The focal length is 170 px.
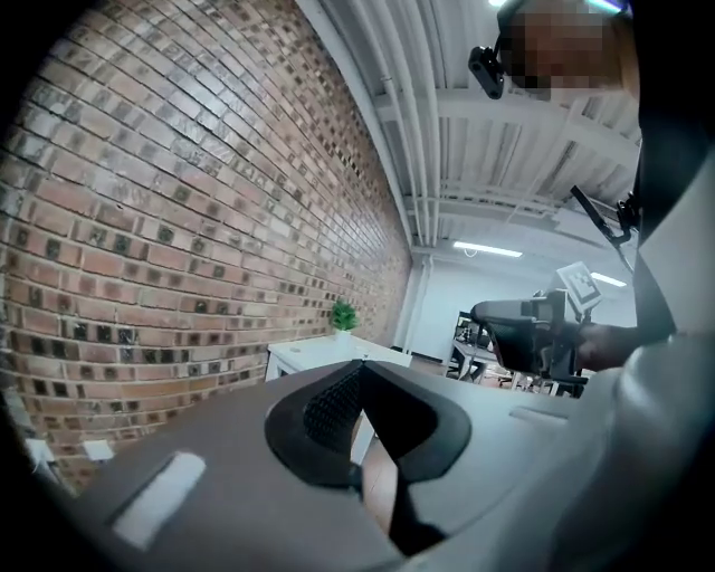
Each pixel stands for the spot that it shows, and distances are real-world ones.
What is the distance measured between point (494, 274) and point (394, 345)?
3004mm

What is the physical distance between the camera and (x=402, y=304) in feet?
13.106

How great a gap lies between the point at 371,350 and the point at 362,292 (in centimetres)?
61.7

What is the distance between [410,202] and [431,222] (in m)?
0.503

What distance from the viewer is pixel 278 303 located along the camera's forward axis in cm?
73.8

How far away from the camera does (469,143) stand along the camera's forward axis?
1367mm

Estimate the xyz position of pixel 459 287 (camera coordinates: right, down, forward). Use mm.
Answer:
(2381, 175, 3699)

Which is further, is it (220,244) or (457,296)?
(457,296)

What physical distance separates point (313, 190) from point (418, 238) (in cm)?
338.9

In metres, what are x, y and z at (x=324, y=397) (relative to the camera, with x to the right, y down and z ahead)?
(-0.016, 0.054, 0.068)

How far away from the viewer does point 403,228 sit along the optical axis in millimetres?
2699

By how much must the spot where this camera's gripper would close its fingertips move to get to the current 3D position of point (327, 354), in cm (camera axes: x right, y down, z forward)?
(-17.7, 34.0, 73.1)

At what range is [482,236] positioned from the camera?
3.095 metres

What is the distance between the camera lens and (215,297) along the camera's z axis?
468 millimetres

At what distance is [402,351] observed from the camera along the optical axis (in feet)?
12.293

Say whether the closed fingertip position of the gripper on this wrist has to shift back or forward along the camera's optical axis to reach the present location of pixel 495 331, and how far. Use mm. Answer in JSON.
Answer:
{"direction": "forward", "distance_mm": 85}

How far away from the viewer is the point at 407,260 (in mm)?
3514

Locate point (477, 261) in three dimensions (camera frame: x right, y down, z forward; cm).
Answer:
(247.3, -38.7, 313.4)

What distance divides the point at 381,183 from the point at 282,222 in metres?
1.239

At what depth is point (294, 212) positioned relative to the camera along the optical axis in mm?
713

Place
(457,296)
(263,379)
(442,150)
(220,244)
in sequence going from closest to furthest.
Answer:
(220,244) < (263,379) < (442,150) < (457,296)

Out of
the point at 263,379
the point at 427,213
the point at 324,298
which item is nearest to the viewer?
the point at 263,379

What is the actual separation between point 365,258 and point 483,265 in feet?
9.783

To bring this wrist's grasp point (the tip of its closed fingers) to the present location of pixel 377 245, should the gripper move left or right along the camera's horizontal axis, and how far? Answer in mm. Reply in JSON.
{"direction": "right", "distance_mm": 169}

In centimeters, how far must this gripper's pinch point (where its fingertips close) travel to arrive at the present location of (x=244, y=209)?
64.6

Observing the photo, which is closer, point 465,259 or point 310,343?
point 310,343

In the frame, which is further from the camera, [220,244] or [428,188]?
[428,188]
